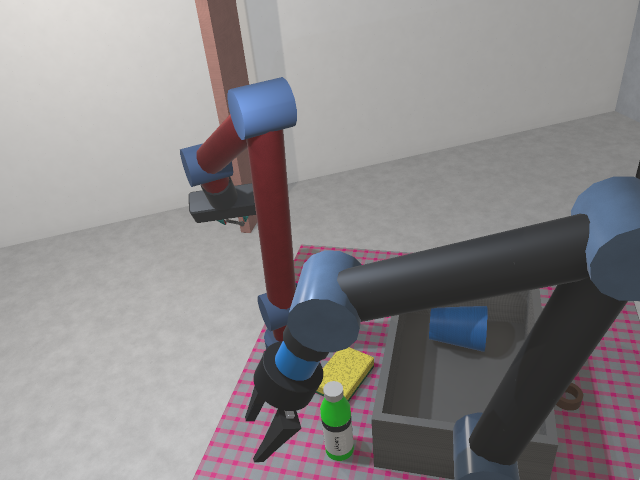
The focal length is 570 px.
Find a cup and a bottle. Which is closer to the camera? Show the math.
Cup: at (459, 326), depth ~ 105.1 cm
Bottle: at (336, 422), depth ~ 86.7 cm
Depths: 86.7 < 105.1
Closer to the camera: bottle
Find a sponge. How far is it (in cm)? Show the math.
Location: (347, 371)
Endpoints: (328, 362), (359, 385)
Size in the image = sqrt((359 - 328)**2 + (385 - 362)**2) = 39 px
True size ~ 7.4 cm
Distance = focal length * true size / size in the image = 570 * 7.4 / 39 = 108.2 cm
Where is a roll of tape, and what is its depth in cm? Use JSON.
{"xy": [574, 402], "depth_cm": 95.4}
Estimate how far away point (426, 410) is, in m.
0.99
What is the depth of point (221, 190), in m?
1.09
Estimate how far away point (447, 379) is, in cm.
103.8
